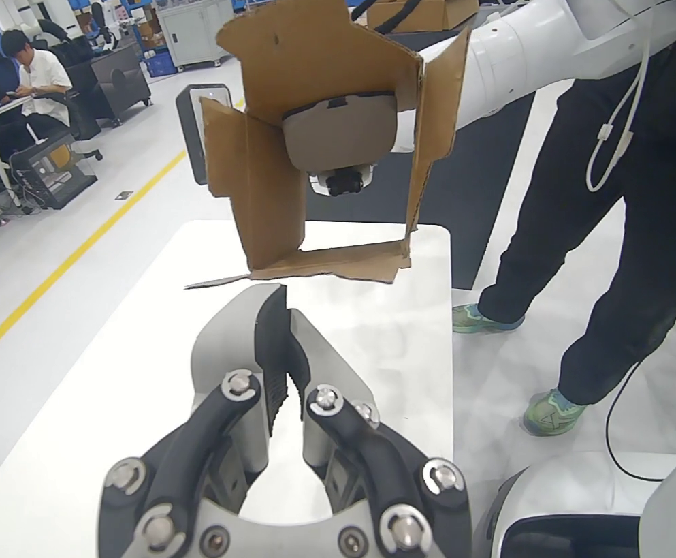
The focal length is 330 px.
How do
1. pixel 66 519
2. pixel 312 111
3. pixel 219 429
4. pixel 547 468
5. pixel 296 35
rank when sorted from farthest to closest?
pixel 547 468
pixel 66 519
pixel 312 111
pixel 296 35
pixel 219 429

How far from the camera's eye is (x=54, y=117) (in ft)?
8.140

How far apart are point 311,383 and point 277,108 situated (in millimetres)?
133

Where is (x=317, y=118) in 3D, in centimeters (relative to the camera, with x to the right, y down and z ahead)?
(-1.0, -7.9, 16.8)

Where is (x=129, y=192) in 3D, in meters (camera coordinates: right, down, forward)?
(-1.600, -0.682, 2.353)

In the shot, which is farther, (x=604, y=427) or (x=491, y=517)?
(x=604, y=427)

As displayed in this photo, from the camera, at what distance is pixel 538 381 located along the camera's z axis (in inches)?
45.35

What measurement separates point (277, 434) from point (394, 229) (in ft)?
1.448

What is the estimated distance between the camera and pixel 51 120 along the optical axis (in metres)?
2.395

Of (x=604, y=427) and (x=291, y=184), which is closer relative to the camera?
(x=291, y=184)

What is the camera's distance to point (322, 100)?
6.39 inches

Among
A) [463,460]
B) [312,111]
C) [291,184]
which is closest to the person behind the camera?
[312,111]

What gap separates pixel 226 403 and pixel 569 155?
0.911 m

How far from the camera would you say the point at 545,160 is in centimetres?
83.3

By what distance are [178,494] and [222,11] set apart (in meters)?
6.255

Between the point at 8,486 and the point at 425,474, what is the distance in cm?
59.0

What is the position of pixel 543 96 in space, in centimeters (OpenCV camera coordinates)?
(162.2, -144.2, 286.4)

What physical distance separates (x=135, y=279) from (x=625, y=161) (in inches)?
74.46

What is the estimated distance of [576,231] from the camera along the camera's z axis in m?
0.889

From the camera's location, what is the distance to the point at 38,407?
1.092m

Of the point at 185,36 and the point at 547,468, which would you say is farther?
the point at 185,36

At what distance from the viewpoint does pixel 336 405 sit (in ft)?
0.273

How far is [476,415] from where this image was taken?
1074 mm
